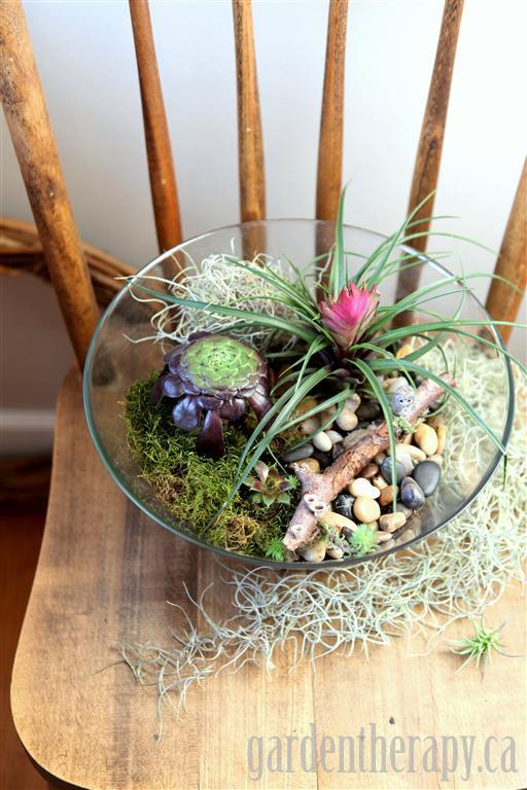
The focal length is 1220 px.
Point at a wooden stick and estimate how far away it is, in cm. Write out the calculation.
Position in the image: (347, 468)
Edges: (285, 536), (448, 373)
Size in pixels = √((448 - 285)² + (536 - 373)²) = 231 px
Physical size ≈ 15.6 cm
Depth = focal length · physical size / size in pixels = 1220 · 15.6 / 231 = 82.4 cm
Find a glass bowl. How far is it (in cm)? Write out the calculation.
Position in the image: (148, 358)
Edges: (90, 352), (513, 398)
Size in pixels = √((513 - 90)² + (398 - 352)²) = 425 px
Physical size ≈ 31.3 cm
Depth = focal length · physical size / size in pixels = 1220 · 31.3 / 425 = 89.8 cm
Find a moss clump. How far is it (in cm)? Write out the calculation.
Position in the image: (199, 478)
Edges: (127, 394), (267, 544)
Size in pixels = √((267 - 127)² + (544 - 394)²) = 205 px
Physical size ≈ 13.9 cm
Depth = focal length · physical size / size in pixels = 1220 · 13.9 / 205 = 82.7 cm
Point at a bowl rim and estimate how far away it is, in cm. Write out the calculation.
Position in the image: (249, 557)
Edges: (82, 378), (499, 455)
Size in pixels = √((499 - 82)² + (455 - 378)²) = 424 px
Physical size ≈ 28.3 cm
Depth = focal length · physical size / size in pixels = 1220 · 28.3 / 424 = 81.4 cm
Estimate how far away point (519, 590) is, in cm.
90.2
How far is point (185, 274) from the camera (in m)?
0.919
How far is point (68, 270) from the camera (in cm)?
92.5
